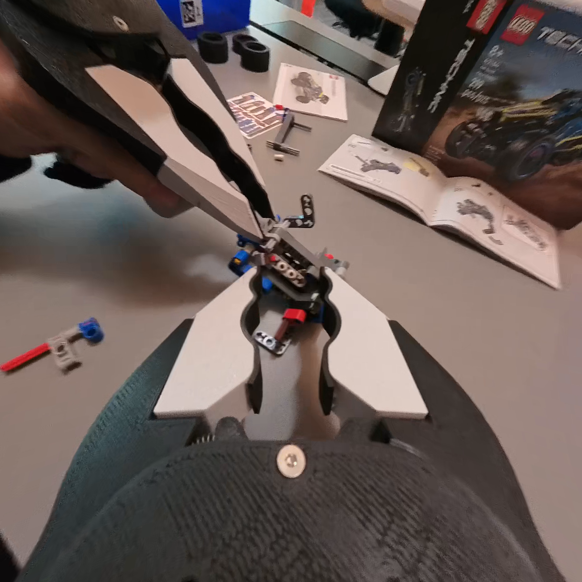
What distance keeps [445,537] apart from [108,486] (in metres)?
0.06

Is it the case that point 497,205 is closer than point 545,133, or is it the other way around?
point 545,133

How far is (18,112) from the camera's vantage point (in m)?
0.11

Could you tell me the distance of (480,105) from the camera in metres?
0.25

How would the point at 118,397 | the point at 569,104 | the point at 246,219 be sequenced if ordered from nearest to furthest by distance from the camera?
1. the point at 118,397
2. the point at 246,219
3. the point at 569,104

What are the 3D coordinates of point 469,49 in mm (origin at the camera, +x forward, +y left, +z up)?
(226, -165, 223)

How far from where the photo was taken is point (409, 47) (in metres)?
0.25

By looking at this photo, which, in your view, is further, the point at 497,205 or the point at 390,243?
the point at 497,205

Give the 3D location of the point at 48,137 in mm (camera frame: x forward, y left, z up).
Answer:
(118, 117, 74)

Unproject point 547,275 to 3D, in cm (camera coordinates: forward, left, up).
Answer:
(24.1, -25.3, 1.5)

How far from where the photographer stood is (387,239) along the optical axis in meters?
0.24

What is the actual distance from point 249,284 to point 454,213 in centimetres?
24.9

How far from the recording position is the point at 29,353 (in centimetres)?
14.0

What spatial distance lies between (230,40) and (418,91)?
0.35m

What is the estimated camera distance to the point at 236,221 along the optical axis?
0.14m

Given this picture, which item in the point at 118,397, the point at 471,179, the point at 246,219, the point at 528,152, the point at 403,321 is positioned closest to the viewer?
the point at 118,397

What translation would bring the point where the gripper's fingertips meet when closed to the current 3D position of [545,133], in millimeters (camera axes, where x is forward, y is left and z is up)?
(84, -247, 138)

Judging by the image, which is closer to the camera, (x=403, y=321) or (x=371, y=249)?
(x=403, y=321)

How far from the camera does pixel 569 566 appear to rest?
0.434 feet

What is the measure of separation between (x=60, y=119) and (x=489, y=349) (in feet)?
0.98

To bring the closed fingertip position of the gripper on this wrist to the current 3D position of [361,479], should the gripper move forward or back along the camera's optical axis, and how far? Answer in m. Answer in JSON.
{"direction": "back", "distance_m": 0.106}

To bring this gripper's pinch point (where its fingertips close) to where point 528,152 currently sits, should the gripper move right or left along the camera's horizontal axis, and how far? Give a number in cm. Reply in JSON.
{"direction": "right", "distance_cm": 24.5}

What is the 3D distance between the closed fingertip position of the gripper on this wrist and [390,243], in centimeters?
13.1

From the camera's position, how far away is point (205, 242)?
20.5 cm

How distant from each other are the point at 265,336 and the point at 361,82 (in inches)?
19.25

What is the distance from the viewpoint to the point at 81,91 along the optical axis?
95 millimetres
